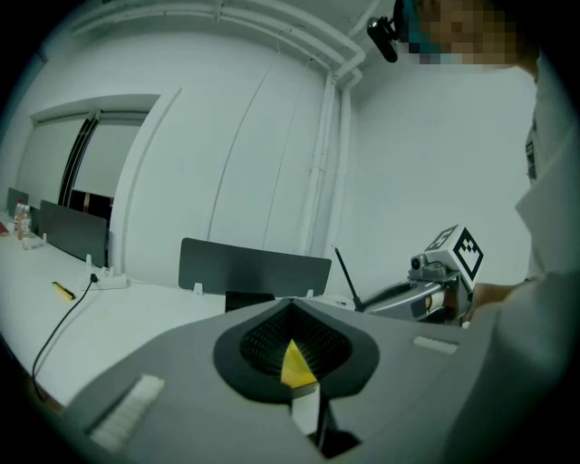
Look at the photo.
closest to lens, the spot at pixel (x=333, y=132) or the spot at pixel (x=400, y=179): The spot at pixel (x=400, y=179).
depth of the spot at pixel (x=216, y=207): 26 inches.
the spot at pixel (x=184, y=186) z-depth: 23 inches.
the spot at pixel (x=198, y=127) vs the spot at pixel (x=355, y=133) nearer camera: The spot at pixel (x=198, y=127).
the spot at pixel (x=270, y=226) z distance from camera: 31 inches.
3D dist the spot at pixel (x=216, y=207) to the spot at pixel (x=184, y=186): 8 inches.
